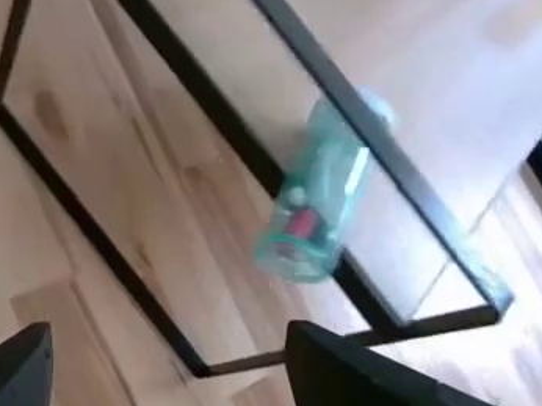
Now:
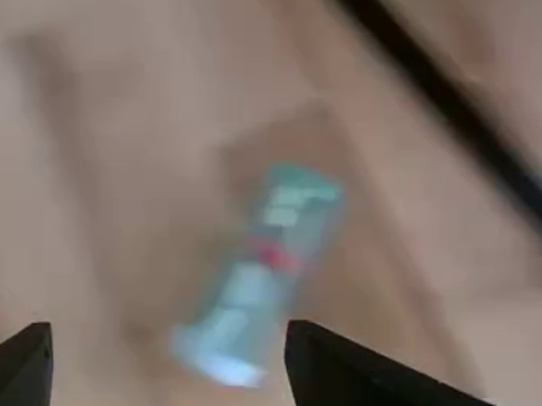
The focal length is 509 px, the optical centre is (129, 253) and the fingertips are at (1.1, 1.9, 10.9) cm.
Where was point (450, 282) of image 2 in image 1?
[135, 378]
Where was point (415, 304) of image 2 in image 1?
[124, 390]
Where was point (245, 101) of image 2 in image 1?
[31, 269]
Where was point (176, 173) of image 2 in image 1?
out of view
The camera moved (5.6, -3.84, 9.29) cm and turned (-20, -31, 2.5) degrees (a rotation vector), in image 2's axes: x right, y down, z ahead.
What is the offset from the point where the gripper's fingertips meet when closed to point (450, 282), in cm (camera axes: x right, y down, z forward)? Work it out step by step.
Match in image 1: (135, 378)
Lens distortion: small
Corrected for the turn = (135, 378) rotated by (20, 31, -2.5) degrees = (444, 191)
Disparity in y = 191 − 282 = -91 px
Pixels from centre = 191 − 253 = -62 px
Depth = (focal length × move down − pixels from centre × move ahead) / disparity = (509 × (-3.84) − (-62) × 9.29) / (-91) = (-1954.56 − (-575.98)) / (-91) = -1378.58 / (-91) = 15.1 cm
Right of the camera = (x − centre x) × depth / focal length = (450 − 129) × 15.1 / 509 = 9.5 cm
Down from the camera = (y − centre y) × depth / focal length = (282 − 253) × 15.1 / 509 = 0.9 cm
Offset = (right, down, depth) − fingertips = (9.5, 0.9, 15.1) − (1.1, 1.9, 10.9) = (8.4, -1.0, 4.2) cm
Is that point where the fingertips would close? no
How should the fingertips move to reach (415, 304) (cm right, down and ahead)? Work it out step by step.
Match in image 1: (124, 390)
Lens distortion: small
Corrected for the turn = (124, 390) rotated by (20, 31, -2.5) degrees = (429, 205)
Disparity in y = 205 − 304 = -99 px
Pixels from centre = 205 − 253 = -48 px
Depth = (focal length × move down − pixels from centre × move ahead) / disparity = (509 × (-3.84) − (-48) × 9.29) / (-99) = (-1954.56 − (-445.92)) / (-99) = -1508.64 / (-99) = 15.2 cm
Right of the camera = (x − centre x) × depth / focal length = (415 − 129) × 15.2 / 509 = 8.5 cm
Down from the camera = (y − centre y) × depth / focal length = (304 − 253) × 15.2 / 509 = 1.5 cm
Offset = (right, down, depth) − fingertips = (8.5, 1.5, 15.2) − (1.1, 1.9, 10.9) = (7.4, -0.4, 4.3) cm
Is that point where the fingertips would close? no
